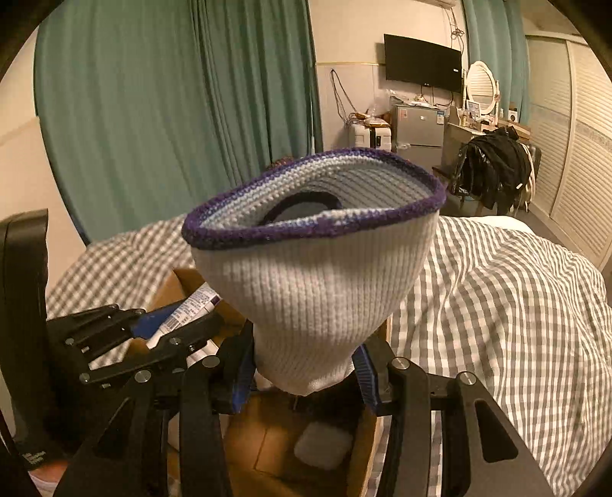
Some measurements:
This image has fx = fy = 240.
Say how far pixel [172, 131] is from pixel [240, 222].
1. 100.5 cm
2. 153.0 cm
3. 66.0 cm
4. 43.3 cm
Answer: 2. 153.0 cm
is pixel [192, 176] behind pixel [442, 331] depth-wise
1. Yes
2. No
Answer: 1. Yes
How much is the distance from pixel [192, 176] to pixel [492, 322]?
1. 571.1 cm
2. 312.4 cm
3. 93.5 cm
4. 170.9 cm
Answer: 4. 170.9 cm
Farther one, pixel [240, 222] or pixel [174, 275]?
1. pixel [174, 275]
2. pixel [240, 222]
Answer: 1. pixel [174, 275]
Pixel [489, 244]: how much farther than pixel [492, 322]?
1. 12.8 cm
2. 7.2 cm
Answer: 1. 12.8 cm
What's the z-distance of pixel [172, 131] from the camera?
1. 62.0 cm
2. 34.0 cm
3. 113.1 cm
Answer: 3. 113.1 cm
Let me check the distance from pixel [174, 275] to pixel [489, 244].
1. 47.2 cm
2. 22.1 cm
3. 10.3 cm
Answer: 1. 47.2 cm
